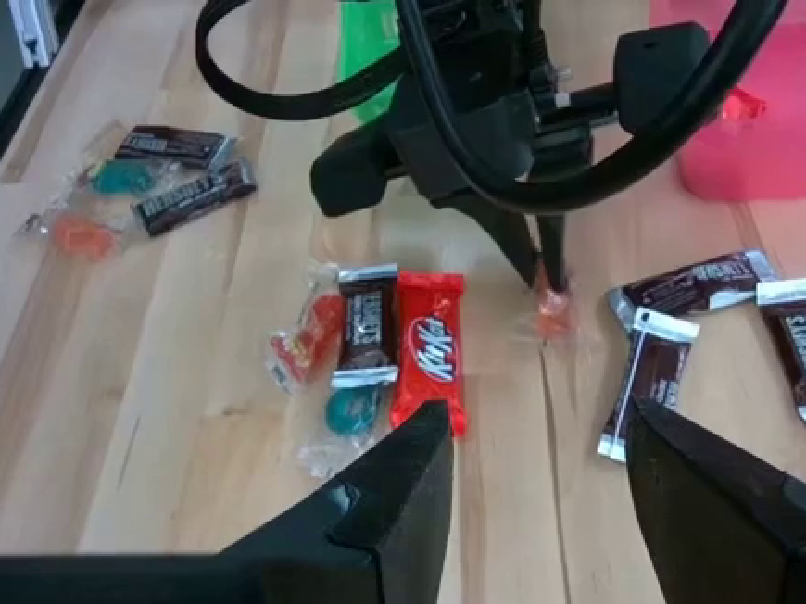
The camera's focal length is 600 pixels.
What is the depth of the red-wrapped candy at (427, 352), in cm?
30.0
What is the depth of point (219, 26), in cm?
48.7
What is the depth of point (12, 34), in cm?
50.0
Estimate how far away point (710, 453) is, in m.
0.082
